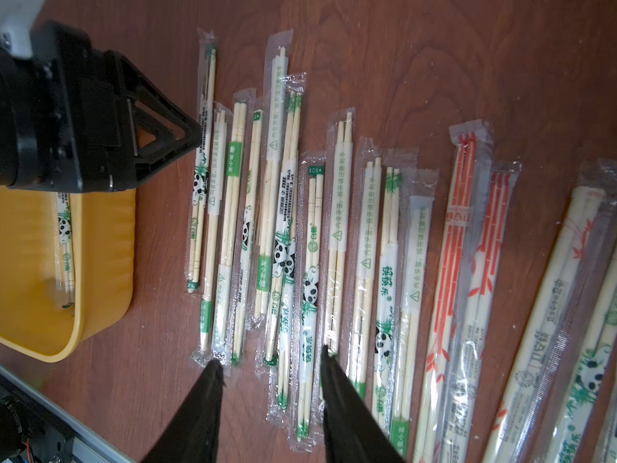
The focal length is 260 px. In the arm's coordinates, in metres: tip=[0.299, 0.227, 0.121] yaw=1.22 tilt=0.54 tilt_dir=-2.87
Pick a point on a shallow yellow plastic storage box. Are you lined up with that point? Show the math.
Shallow yellow plastic storage box: pixel (13, 232)
Where the gripper would land: (324, 297)
Error right in the picture: about -0.332 m
Error up in the picture: about 0.038 m
Picture right, in the arm's axes = (cos(yaw), sin(yaw)) = (cos(1.22), sin(1.22)) = (0.344, 0.939)
Picture up, in the arm's axes = (-sin(yaw), cos(yaw)) = (-0.939, 0.344)
Move = error right * picture right + error up * picture up = -0.332 * (0.344, 0.939) + 0.038 * (-0.939, 0.344) = (-0.150, -0.299) m
Target = tip + move = (0.299, 0.227) + (-0.150, -0.299) = (0.149, -0.072) m
Distance to move = sqrt((-0.150)^2 + (-0.299)^2) = 0.335 m
Lined up (within 0.02 m)? 0.335 >= 0.02, so no
